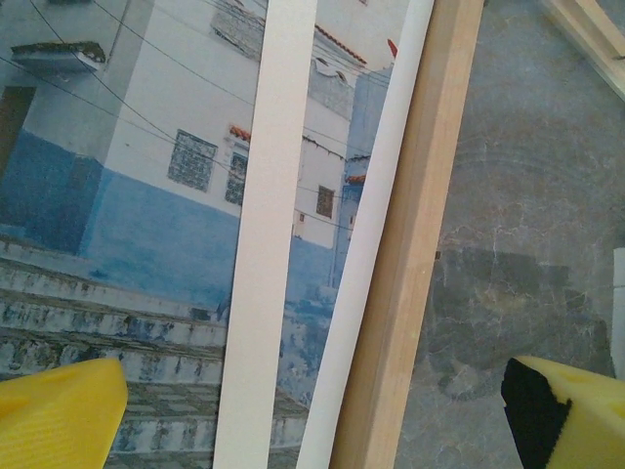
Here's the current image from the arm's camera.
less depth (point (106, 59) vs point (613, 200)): point (106, 59)
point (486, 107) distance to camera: 26 centimetres
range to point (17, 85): 12 centimetres
